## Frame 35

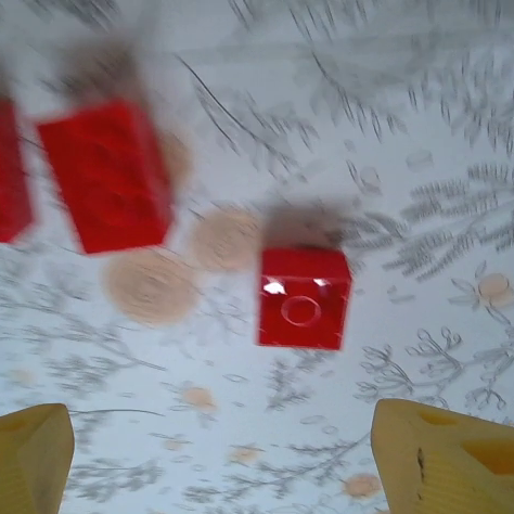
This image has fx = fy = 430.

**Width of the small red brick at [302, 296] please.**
The small red brick at [302, 296] is approximately 3.0 cm in width.

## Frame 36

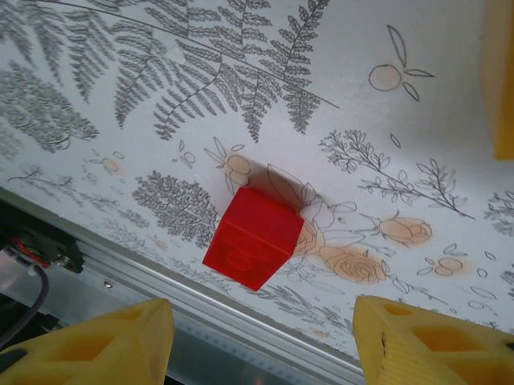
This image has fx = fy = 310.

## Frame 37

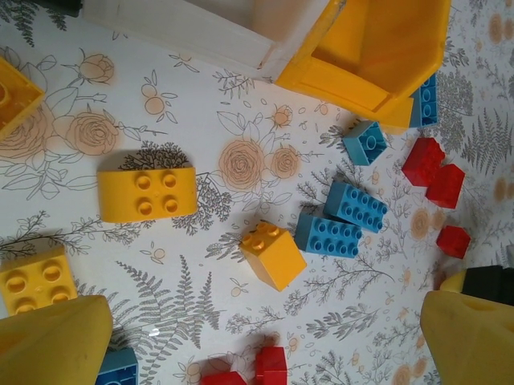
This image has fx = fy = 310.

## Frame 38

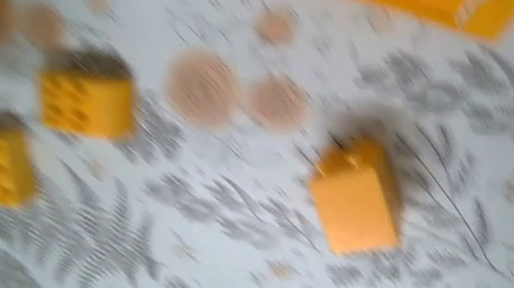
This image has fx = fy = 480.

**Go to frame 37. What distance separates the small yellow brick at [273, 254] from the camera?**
The small yellow brick at [273, 254] sits 23.4 cm from the camera.

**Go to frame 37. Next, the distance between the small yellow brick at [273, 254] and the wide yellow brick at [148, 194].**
Between the small yellow brick at [273, 254] and the wide yellow brick at [148, 194], the distance is 9.9 cm.

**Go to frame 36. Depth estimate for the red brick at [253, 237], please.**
The red brick at [253, 237] sits 12.4 cm from the camera.

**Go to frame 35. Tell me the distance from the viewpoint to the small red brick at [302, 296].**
The camera depth at the small red brick at [302, 296] is 14.7 cm.

